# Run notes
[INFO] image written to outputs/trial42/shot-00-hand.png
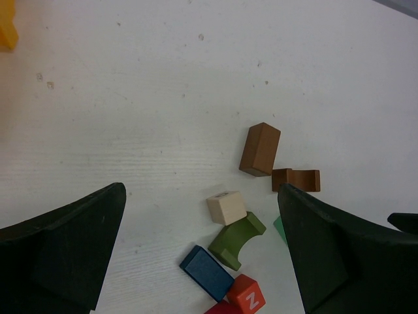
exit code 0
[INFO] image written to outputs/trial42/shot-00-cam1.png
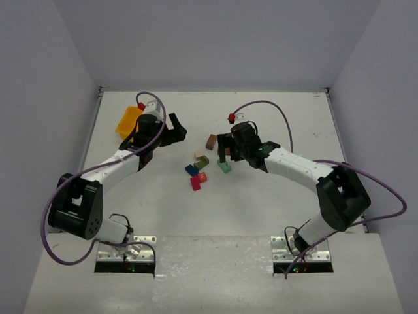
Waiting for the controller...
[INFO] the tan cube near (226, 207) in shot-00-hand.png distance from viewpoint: 0.280 meters
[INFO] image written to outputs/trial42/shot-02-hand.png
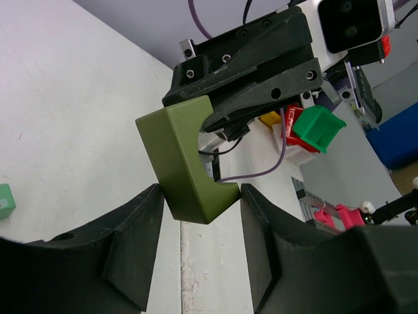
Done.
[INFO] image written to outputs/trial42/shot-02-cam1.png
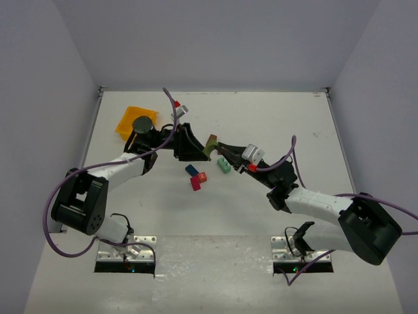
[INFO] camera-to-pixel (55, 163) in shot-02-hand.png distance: 0.362 meters
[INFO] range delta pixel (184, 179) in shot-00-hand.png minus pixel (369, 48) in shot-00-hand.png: -0.192 meters
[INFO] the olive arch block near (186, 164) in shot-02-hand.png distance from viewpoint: 0.134 meters
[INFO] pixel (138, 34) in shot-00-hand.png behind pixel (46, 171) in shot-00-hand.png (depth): 0.053 meters
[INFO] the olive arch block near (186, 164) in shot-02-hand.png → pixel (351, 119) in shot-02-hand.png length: 2.736 meters
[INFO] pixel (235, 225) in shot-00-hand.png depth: 0.298 meters
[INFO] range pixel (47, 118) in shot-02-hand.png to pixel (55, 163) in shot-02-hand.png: 0.080 meters
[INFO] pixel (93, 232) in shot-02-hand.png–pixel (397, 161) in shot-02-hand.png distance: 2.549 meters
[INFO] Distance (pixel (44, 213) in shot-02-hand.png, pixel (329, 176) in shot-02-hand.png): 2.447 meters
